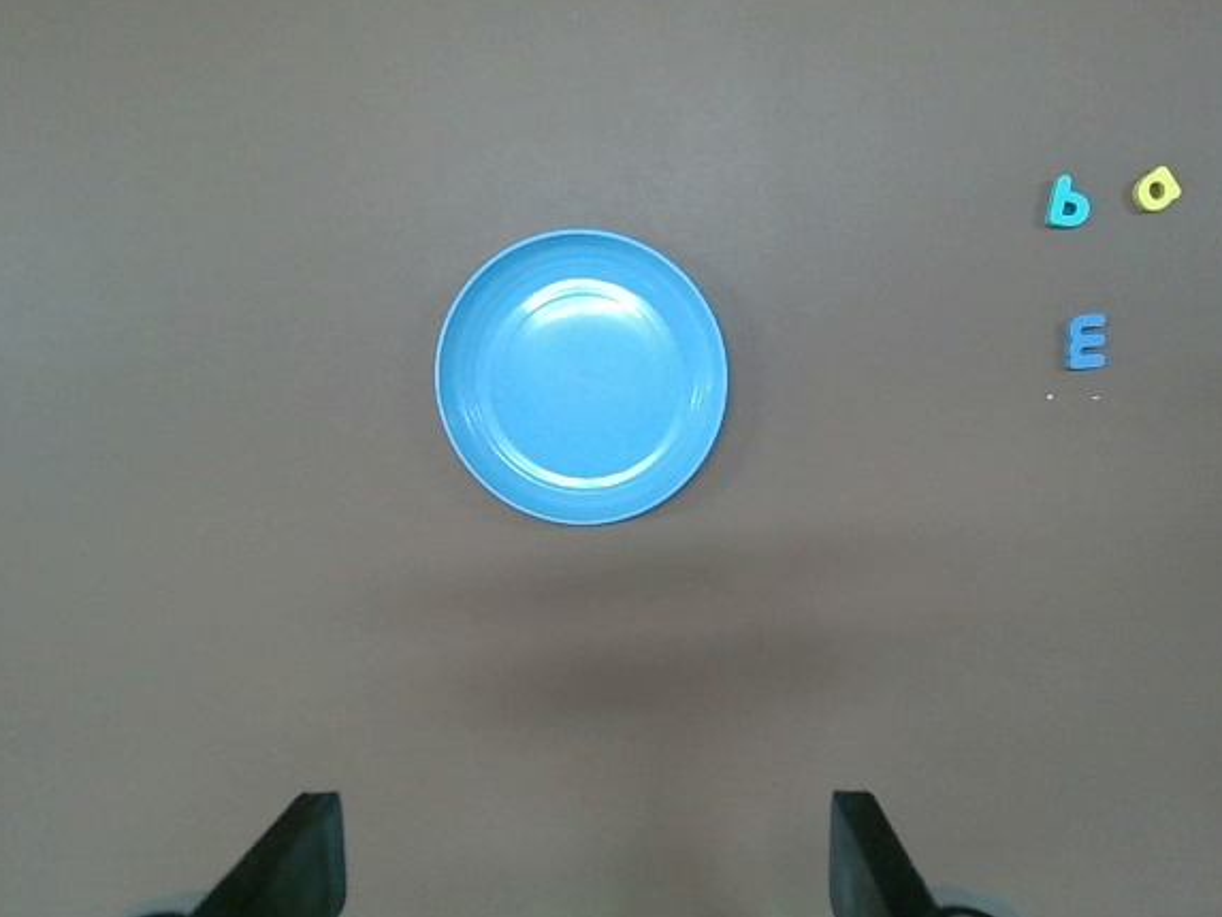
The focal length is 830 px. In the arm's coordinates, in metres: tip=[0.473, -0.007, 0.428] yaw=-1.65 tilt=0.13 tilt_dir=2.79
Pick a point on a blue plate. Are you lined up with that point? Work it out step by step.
Blue plate: at (581, 350)
Spot straight below the gripper: (648, 456)
Error right in the image ≈ -0.046 m
Error up in the image ≈ 0.074 m
Image right, in the arm's axes = (cos(yaw), sin(yaw)) = (cos(-1.65), sin(-1.65)) = (-0.079, -0.997)
Image up, in the arm's axes = (-sin(yaw), cos(yaw)) = (0.997, -0.079)
Move = error right × image right + error up × image up = -0.046 × (-0.079, -0.997) + 0.074 × (0.997, -0.079) = (0.077, 0.040) m
Target = tip + move = (0.473, -0.007) + (0.077, 0.040) = (0.550, 0.033) m
Distance to move = √(0.077² + 0.040²) = 0.087 m
Lined up (within 0.02 m)? 0.087 ≥ 0.02, so no
